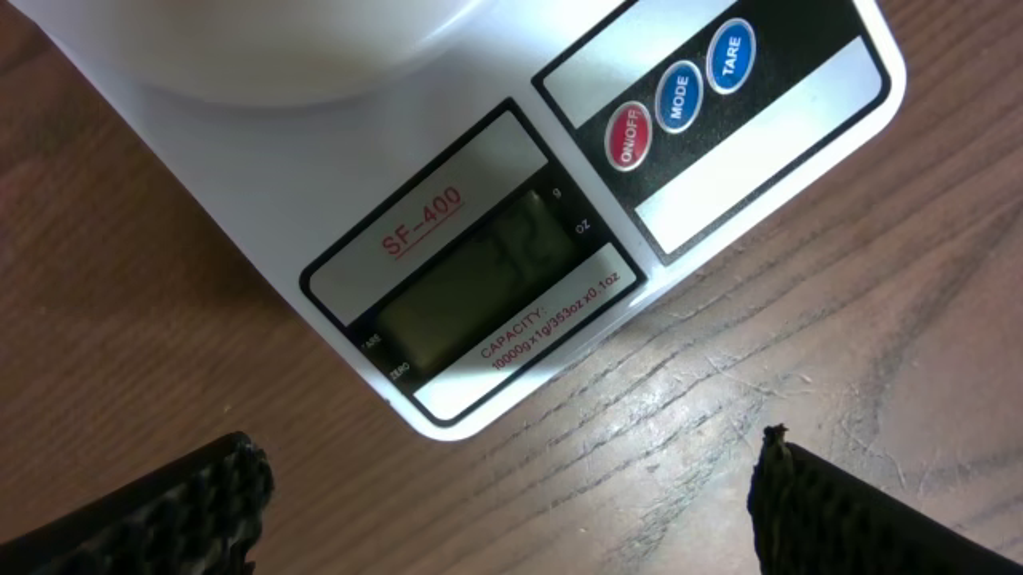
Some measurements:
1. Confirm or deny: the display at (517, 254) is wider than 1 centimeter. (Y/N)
Y
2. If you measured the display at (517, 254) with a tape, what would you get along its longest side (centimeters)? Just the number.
5.1
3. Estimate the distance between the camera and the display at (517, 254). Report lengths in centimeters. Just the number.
12.8
